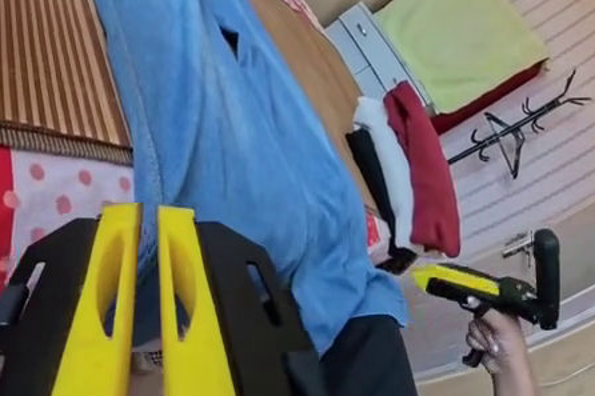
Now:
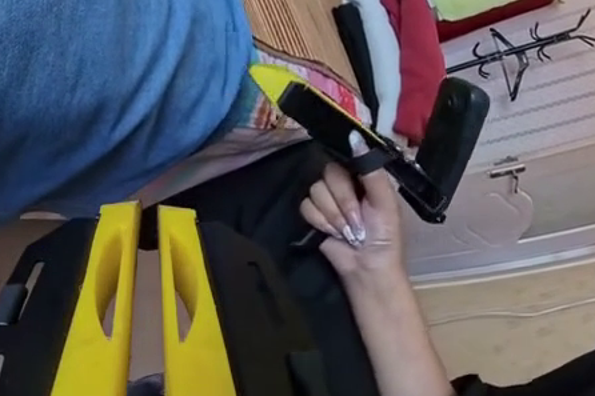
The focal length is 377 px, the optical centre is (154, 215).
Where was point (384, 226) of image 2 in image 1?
moved
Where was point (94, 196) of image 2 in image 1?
hidden
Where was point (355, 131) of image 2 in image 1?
moved
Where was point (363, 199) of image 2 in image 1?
moved
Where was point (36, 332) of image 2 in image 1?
on the gripper
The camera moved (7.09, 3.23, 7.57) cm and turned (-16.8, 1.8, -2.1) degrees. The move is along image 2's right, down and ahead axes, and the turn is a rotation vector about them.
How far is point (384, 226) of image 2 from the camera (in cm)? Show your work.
In image 1: it moved, so can't triangulate
Depth by eye ≈ 28.4 cm
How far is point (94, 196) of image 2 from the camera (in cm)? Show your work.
In image 1: hidden, so can't triangulate
Depth by eye ≈ 35.3 cm
